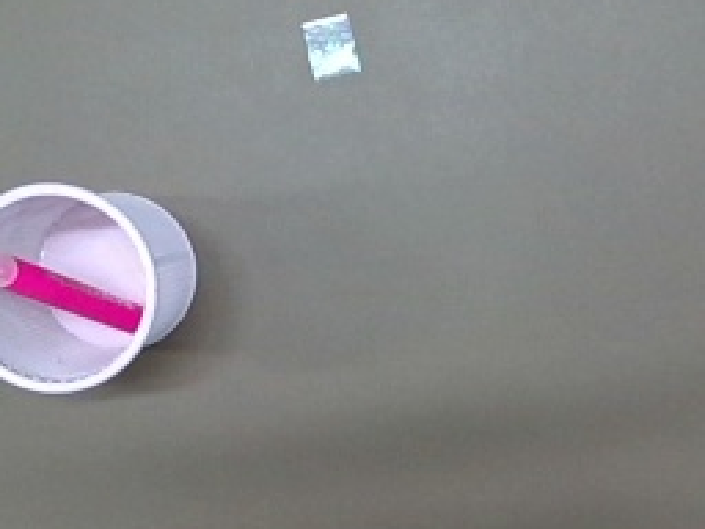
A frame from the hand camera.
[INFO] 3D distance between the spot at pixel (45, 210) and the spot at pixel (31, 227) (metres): 0.024
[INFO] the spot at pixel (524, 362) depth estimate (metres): 0.549
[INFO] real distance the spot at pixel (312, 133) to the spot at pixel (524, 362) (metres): 0.160
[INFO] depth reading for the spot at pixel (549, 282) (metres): 0.545
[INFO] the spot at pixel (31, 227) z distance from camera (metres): 0.516
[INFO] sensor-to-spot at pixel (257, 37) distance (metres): 0.543
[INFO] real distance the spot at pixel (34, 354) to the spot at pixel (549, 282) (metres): 0.253
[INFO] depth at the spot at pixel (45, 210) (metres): 0.496
